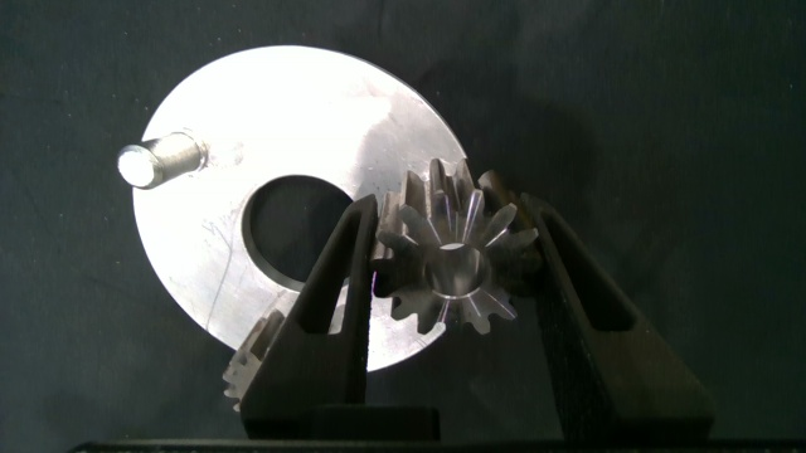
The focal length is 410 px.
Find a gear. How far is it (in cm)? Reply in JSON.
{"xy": [448, 251], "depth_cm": 9.6}
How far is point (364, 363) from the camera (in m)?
0.09
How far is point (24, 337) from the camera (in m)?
0.20
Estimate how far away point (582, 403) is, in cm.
7.5
